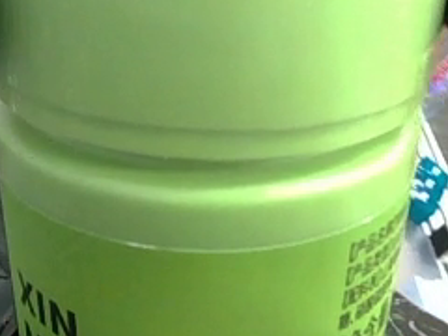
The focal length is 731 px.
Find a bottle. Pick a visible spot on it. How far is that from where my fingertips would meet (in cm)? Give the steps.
Where the fingertips would meet: pixel (198, 265), depth ≈ 14.9 cm
Bottle: pixel (170, 258), depth ≈ 7.4 cm
Forward = object depth − fingertip depth = 7.4 − 14.9 = -7.5 cm
Right of the fingertips ≈ -0.2 cm
Down from the fingertips ≈ -1.0 cm
Distance = √(forward² + right² + down²) = √((-7.5)² + (-0.2)² + (-1.0)²) = 7.6 cm
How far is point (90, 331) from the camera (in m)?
0.08
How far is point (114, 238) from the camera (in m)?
0.07
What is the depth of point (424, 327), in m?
0.10
